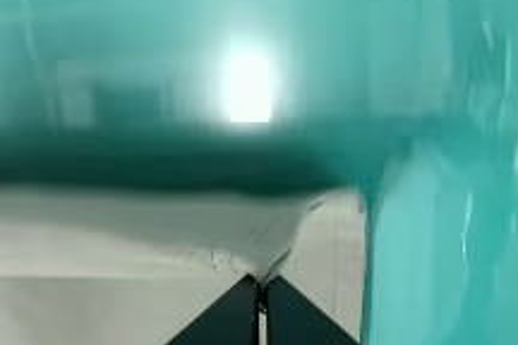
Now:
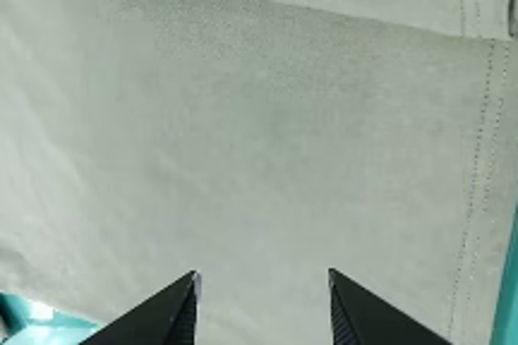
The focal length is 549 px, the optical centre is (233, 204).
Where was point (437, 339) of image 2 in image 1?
on the gripper
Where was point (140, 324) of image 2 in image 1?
on the gripper
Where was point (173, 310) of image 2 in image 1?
on the gripper
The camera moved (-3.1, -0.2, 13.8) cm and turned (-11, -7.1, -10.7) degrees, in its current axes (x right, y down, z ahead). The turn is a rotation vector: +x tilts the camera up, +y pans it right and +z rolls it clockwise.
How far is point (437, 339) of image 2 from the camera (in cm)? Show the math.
Match in image 1: it moves with the camera, so can't triangulate
Depth by eye ≈ 12.5 cm
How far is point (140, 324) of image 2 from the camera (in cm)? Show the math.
Match in image 1: it moves with the camera, so can't triangulate
Depth by eye ≈ 12.3 cm
